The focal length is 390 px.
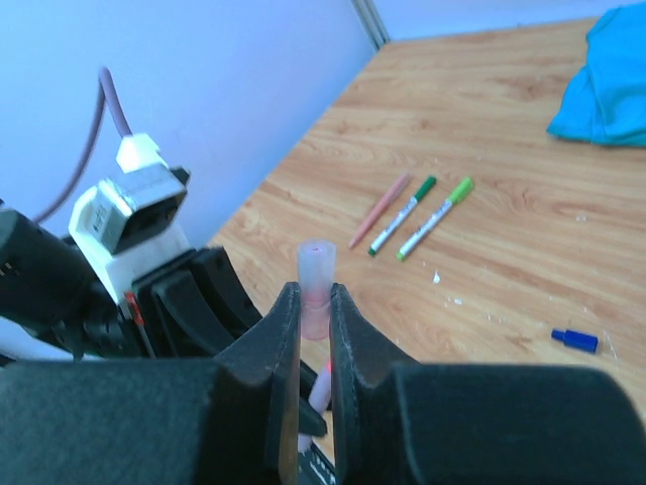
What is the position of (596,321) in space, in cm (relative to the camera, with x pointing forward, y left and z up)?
(34.0, -24.2, -7.1)

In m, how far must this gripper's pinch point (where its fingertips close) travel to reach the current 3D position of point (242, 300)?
0.105

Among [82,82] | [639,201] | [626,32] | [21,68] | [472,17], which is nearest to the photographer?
[639,201]

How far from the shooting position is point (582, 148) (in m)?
0.454

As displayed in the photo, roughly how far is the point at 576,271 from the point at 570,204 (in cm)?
8.5

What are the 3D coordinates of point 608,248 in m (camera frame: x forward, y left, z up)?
(0.372, -0.276, -0.007)

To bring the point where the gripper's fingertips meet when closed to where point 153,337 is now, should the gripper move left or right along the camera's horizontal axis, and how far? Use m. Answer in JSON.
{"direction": "left", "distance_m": 0.085}

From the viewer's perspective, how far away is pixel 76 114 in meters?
0.652

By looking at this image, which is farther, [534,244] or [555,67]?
[555,67]

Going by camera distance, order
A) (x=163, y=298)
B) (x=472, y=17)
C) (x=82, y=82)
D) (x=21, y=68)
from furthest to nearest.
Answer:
(x=472, y=17) > (x=82, y=82) > (x=21, y=68) > (x=163, y=298)

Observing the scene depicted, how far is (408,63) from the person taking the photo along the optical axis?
799 mm

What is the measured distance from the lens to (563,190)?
43.5 cm

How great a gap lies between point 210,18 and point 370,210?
1.583 ft

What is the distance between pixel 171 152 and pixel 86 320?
564 mm

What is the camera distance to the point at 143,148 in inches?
8.89

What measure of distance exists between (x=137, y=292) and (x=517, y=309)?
1.125 feet

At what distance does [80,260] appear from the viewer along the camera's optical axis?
0.826 ft

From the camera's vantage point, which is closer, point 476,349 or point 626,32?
point 476,349

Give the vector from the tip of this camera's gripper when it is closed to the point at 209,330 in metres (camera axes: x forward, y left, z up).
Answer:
(0.068, 0.055, -0.031)

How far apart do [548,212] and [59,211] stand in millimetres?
751

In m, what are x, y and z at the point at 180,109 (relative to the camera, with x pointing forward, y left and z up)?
(0.745, 0.267, 0.249)

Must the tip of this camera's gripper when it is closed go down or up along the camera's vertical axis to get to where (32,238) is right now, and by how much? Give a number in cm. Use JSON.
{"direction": "up", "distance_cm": 2.0}

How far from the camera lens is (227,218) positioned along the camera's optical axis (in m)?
0.872

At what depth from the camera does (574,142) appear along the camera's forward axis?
18.28 inches

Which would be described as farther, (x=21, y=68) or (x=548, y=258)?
(x=21, y=68)

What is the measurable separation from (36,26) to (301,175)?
0.472 meters

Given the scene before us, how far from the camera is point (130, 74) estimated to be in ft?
2.230
